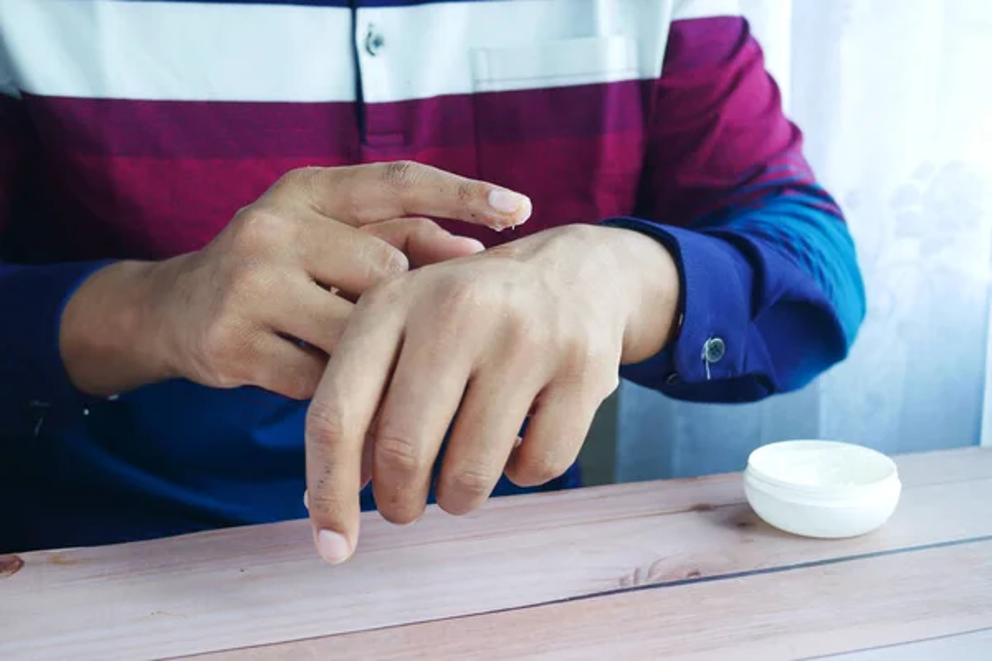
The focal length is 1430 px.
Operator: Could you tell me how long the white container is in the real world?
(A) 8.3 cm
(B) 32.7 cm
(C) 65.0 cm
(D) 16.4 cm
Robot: A
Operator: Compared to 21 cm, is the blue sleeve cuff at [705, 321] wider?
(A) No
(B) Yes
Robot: A
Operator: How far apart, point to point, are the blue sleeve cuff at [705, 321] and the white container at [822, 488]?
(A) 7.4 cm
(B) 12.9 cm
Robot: B
